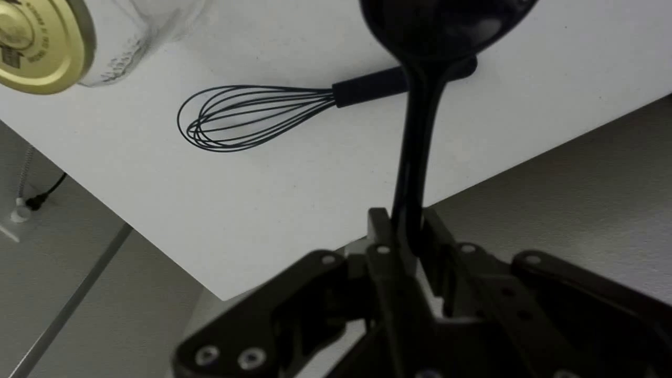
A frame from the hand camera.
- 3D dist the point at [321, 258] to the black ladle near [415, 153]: 5 cm
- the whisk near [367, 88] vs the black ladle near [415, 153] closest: The black ladle
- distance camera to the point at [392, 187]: 41 cm
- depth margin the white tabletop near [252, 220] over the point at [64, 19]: 29 cm
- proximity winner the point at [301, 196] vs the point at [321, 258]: The point at [321, 258]
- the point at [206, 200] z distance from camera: 44 cm
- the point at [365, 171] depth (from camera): 41 cm
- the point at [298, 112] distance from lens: 37 cm
